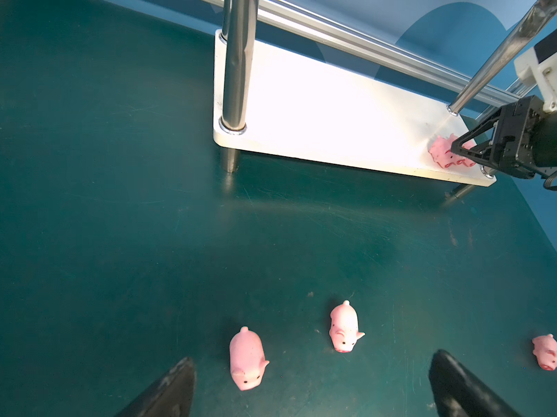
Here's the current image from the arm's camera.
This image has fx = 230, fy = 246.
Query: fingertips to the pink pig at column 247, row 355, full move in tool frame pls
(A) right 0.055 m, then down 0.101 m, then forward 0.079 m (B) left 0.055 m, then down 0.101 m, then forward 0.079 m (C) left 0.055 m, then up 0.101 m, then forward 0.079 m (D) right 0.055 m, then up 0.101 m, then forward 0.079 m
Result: (B)
